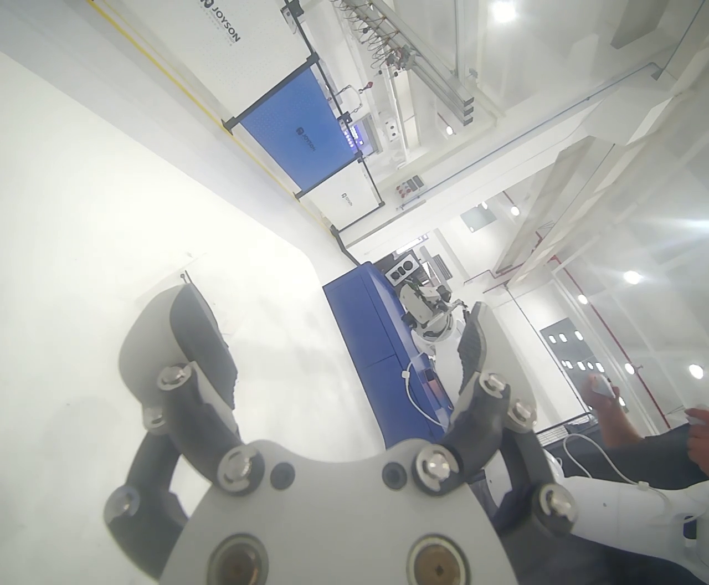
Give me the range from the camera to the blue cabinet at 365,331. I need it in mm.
Close to 814 millimeters.
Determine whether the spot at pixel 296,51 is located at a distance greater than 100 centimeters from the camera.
yes
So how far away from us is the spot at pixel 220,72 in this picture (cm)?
I'd estimate 238 centimeters.
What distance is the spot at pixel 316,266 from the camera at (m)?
Maybe 3.24 meters.
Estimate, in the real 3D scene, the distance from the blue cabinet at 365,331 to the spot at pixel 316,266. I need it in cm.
I get 250 centimeters.
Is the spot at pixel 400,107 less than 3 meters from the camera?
no
